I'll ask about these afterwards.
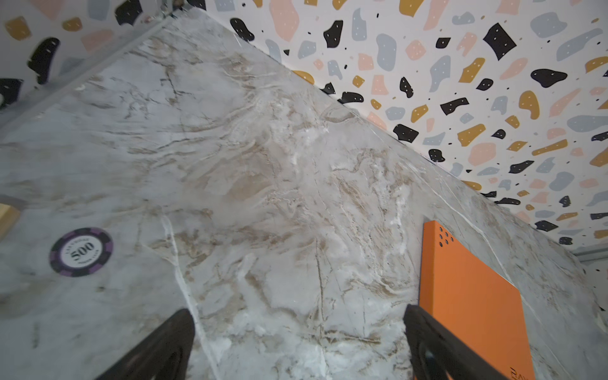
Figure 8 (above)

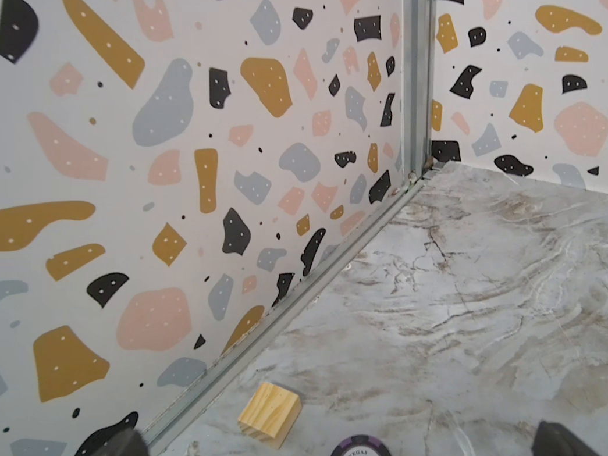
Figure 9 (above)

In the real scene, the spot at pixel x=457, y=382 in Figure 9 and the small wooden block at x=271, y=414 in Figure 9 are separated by 5.1 inches, point to point.
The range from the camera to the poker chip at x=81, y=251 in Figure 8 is 7.3 inches.
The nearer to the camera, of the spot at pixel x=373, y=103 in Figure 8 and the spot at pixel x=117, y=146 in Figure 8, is the spot at pixel x=117, y=146 in Figure 8.
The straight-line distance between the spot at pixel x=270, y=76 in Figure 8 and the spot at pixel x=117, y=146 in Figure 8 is 10.3 inches.
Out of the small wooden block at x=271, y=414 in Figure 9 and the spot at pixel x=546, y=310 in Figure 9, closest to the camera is the small wooden block at x=271, y=414 in Figure 9.
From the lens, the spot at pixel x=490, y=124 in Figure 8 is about 17.0 inches away.
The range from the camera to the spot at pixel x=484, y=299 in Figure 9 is 12.6 inches.
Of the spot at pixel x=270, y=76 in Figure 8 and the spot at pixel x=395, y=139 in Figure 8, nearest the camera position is the spot at pixel x=270, y=76 in Figure 8.
